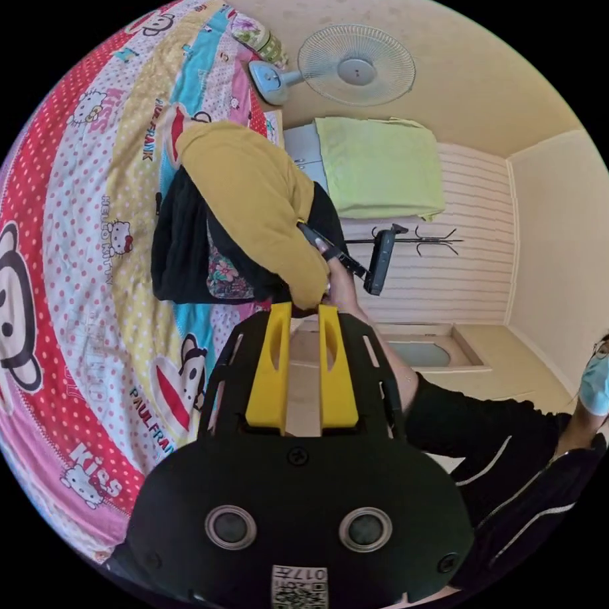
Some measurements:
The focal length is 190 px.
Camera distance of point (358, 215)?
(a) 0.47 m
(b) 0.27 m
(c) 1.42 m
(d) 0.82 m
c
Point (441, 315) and point (216, 306): distance?
(a) 1.66 m
(b) 2.35 m
b
Tell me how far into the scene point (335, 180) sits, measured from the camera.
(a) 2.36 m
(b) 0.67 m
(c) 1.26 m
(d) 0.36 m
c
Pick the nearer of point (216, 306) and point (441, 315).
(a) point (216, 306)
(b) point (441, 315)
a
Checking: how far is point (215, 349) from my camera right now?
(a) 0.25 m
(b) 0.16 m
(c) 0.39 m
(d) 0.10 m
c
What is the distance between point (340, 167) and point (335, 180), measured point to point?
(a) 0.07 m
(b) 0.12 m
b
Point (427, 178) and point (215, 349): distance?
(a) 0.45 m
(b) 1.82 m
(c) 0.72 m
(d) 1.14 m
b
